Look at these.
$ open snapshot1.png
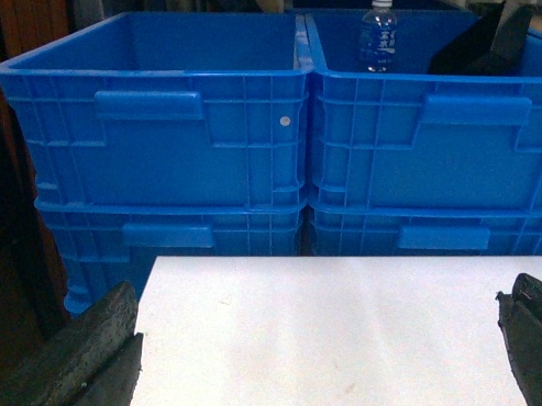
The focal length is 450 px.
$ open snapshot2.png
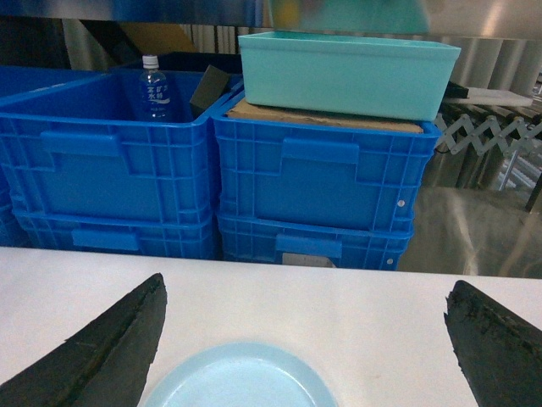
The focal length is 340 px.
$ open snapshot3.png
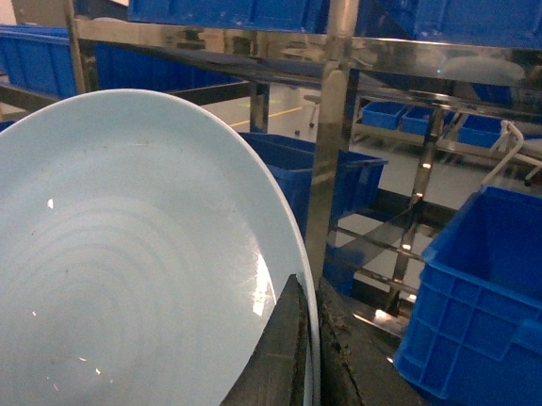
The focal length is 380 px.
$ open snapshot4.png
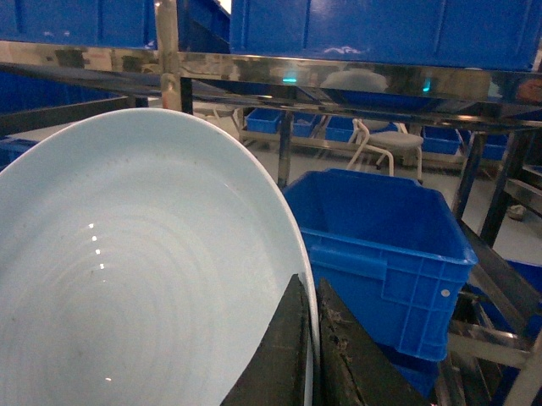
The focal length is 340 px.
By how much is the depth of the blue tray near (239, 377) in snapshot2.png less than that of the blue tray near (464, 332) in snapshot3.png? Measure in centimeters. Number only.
5.7
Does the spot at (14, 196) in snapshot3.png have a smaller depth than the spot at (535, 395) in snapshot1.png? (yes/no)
No
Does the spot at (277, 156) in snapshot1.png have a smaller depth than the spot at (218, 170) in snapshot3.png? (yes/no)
No
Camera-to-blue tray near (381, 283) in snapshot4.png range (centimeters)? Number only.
45.4
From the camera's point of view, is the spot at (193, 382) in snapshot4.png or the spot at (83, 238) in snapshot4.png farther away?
spot at (83, 238) in snapshot4.png
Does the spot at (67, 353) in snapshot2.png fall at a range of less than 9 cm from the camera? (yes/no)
Yes
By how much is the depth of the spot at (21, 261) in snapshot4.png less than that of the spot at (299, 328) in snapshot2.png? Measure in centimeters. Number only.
27.7
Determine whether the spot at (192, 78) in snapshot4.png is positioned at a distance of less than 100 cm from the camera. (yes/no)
Yes
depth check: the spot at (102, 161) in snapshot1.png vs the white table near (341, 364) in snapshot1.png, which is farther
spot at (102, 161) in snapshot1.png
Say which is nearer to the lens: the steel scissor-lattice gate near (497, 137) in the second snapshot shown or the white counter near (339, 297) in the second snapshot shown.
white counter
